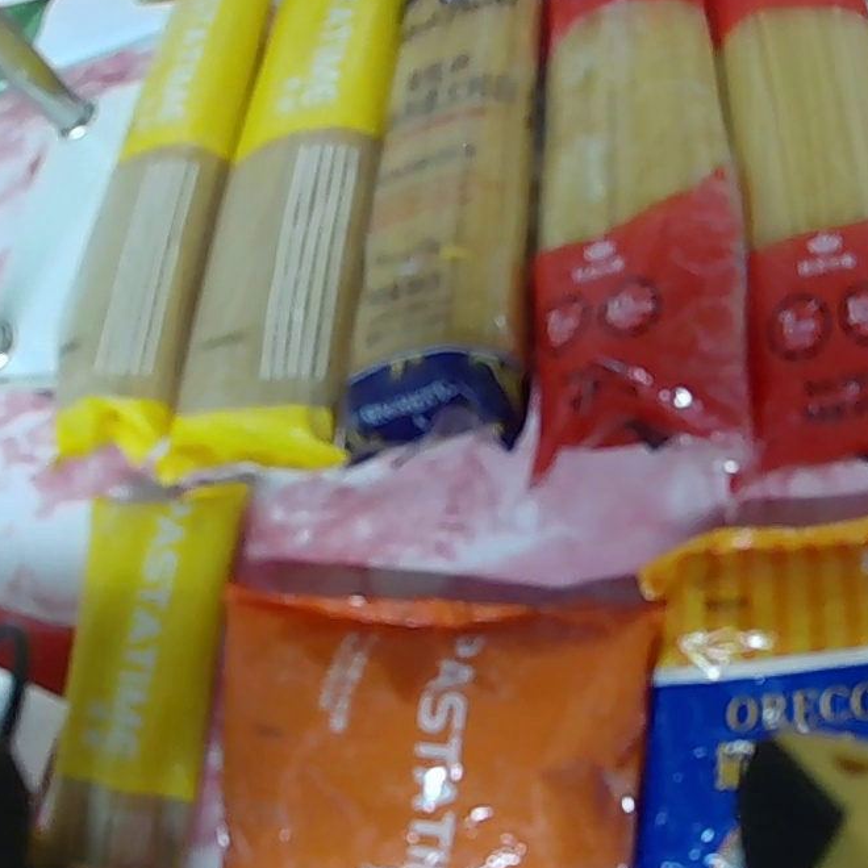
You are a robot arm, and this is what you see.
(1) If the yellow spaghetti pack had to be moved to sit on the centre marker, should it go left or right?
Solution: right
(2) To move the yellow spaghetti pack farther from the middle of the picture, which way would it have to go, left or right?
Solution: left
